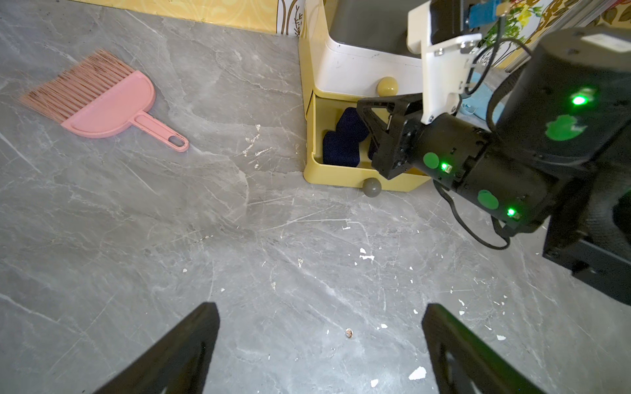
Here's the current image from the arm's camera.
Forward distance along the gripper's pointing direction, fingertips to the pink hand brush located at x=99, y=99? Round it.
0.27 m in the pointing direction.
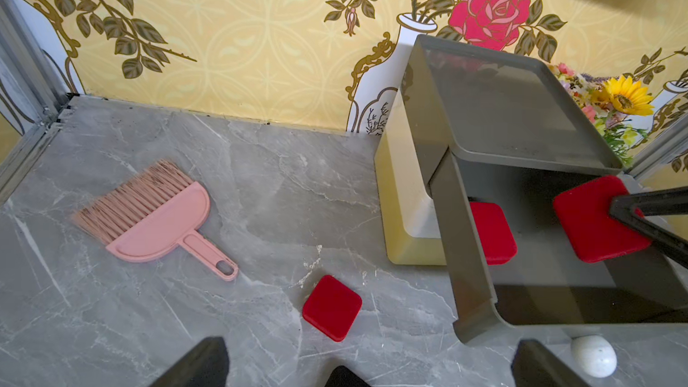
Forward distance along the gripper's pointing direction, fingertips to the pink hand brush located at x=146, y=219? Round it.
0.25 m in the pointing direction.
